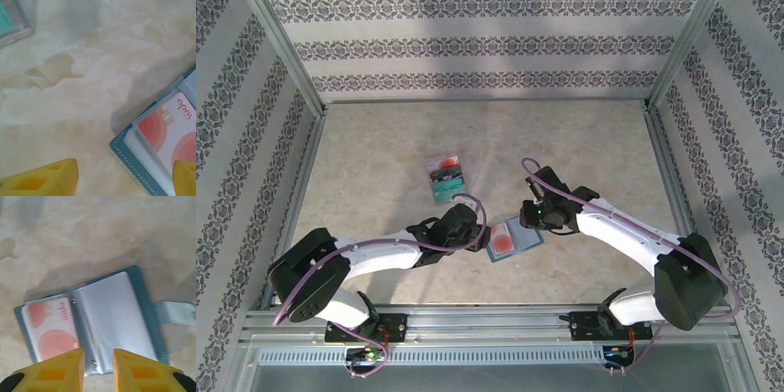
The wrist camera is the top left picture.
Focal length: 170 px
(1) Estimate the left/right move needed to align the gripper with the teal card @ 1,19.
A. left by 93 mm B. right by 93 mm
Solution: A
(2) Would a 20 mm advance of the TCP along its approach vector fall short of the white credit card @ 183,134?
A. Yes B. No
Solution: A
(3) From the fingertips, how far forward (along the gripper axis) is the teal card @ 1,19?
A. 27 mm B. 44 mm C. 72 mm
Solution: C
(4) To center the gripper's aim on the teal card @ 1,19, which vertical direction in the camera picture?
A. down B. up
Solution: B
